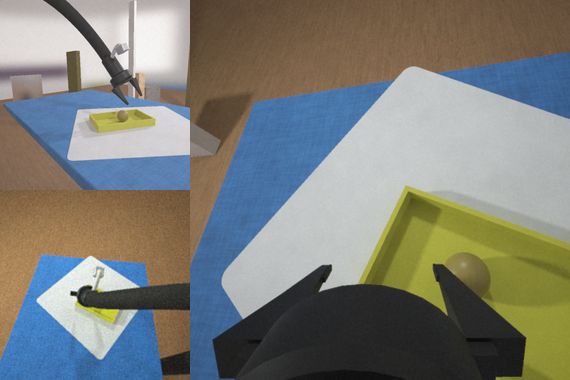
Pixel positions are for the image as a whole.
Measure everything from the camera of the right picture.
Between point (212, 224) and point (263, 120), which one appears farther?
point (263, 120)

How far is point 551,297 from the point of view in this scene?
6.71 inches

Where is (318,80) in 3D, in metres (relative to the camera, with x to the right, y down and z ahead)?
(-0.412, -0.747, 1.517)

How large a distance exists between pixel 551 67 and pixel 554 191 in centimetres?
17.2

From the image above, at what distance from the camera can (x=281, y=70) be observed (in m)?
1.69

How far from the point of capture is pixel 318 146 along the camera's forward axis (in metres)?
0.32

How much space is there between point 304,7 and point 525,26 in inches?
72.11

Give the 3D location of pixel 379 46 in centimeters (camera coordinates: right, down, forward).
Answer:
(0.2, -97.7, 147.8)

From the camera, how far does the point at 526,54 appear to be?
110.3 cm

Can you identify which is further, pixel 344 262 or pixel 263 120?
pixel 263 120

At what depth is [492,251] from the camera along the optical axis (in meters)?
0.20

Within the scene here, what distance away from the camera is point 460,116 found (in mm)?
269

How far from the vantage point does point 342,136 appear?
315 mm

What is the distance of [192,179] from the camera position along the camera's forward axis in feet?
4.84

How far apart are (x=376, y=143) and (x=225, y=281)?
24.9 centimetres

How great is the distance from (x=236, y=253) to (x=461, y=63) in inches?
54.49

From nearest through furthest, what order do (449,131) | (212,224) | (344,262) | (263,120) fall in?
(344,262) → (449,131) → (212,224) → (263,120)
